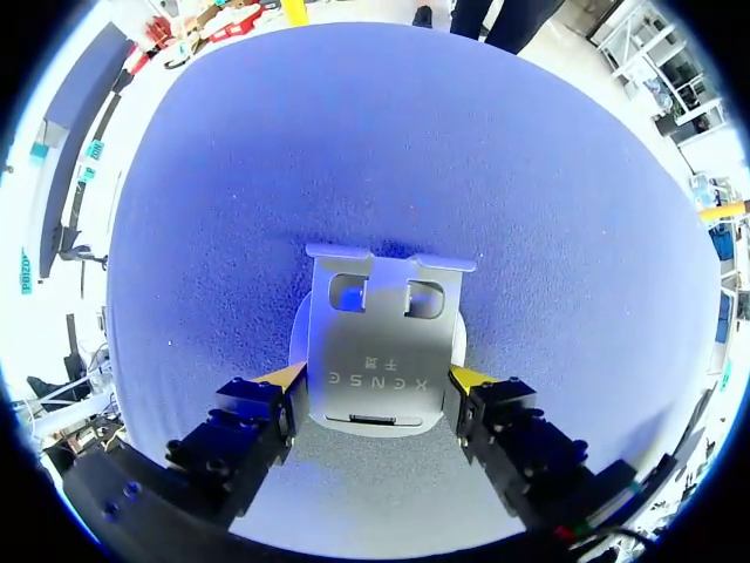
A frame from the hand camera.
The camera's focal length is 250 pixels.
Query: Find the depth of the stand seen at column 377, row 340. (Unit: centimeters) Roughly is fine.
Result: The depth is 9 cm.
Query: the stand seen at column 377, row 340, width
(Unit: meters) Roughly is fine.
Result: Roughly 0.06 m.
